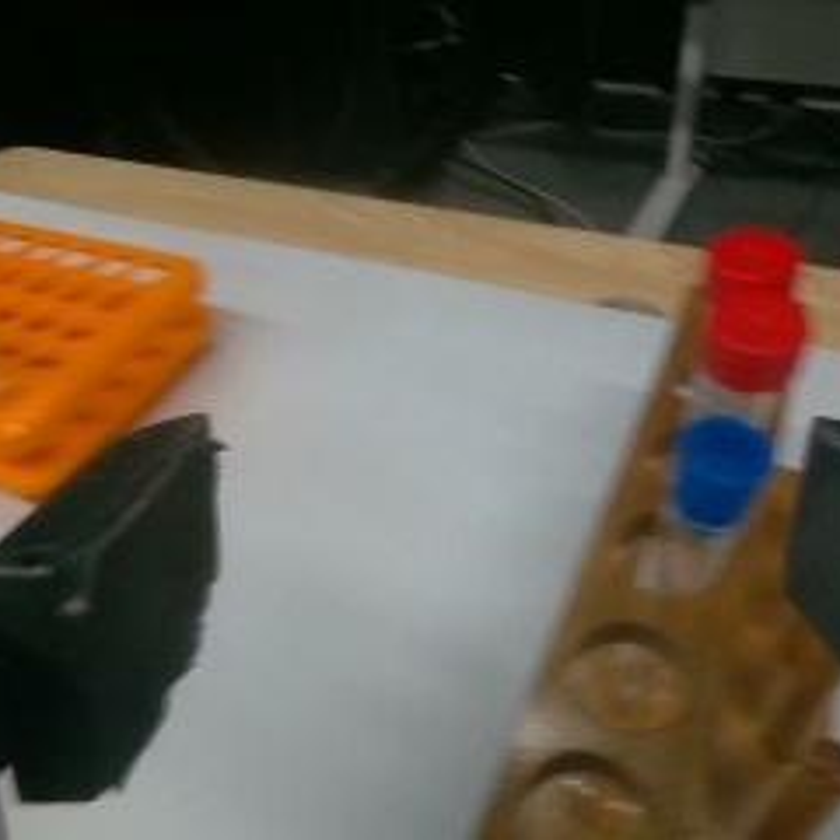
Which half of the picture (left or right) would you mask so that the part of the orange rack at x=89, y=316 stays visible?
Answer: right
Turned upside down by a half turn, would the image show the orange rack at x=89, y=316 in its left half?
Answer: no
